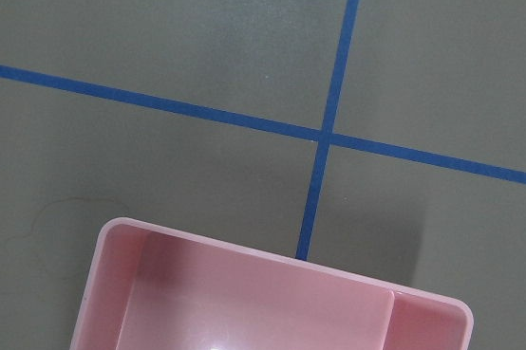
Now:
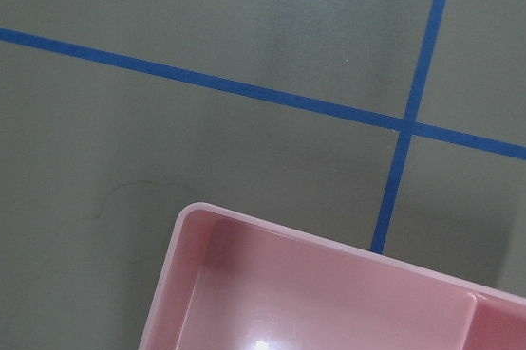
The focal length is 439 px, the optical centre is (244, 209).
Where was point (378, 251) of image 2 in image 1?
[302, 257]
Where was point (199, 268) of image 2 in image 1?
[133, 281]
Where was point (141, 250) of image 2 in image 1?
[75, 266]
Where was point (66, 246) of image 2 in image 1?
out of view
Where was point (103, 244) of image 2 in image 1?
[36, 261]
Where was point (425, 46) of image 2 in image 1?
[338, 62]
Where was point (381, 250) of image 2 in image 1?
[305, 256]
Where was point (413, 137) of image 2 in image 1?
[331, 146]
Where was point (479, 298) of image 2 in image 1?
[396, 295]
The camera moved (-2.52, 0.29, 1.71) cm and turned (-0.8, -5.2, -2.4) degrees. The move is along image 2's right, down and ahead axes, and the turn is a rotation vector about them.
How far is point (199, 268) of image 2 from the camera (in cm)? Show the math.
Same point in image 1: (133, 281)
Lens distortion: small
Without the rotation = (133, 281) rotated by (0.8, 5.2, 2.4) degrees = (172, 270)
Disparity in x = 172 - 199 = -27 px
Pixels from centre = 172 - 244 = -72 px
Depth = (focal length * move right - pixels from centre * move ahead) / disparity = (439 * (-2.52) - (-72) * 1.71) / (-27) = (-1106.28 - (-123.12)) / (-27) = -983.16 / (-27) = 36.4 cm
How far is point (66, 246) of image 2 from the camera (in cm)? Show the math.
Same point in image 1: out of view, so can't triangulate
Depth by eye ~ 37.5 cm
